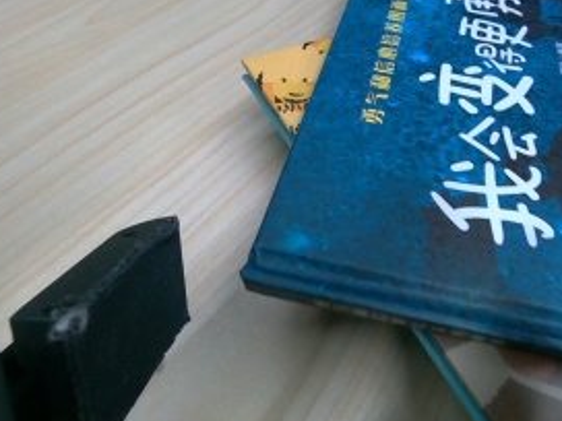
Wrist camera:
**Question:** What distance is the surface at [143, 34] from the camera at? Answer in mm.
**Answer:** Around 237 mm.

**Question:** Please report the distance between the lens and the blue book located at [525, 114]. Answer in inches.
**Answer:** 5.7 in or so.

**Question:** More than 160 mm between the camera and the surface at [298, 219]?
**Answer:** no

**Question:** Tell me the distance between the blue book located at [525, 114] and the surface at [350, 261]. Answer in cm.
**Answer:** Around 8.7 cm, point to point.

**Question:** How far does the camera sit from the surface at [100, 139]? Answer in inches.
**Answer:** Roughly 7.6 in from the viewpoint.

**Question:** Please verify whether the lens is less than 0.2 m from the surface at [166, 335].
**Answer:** yes

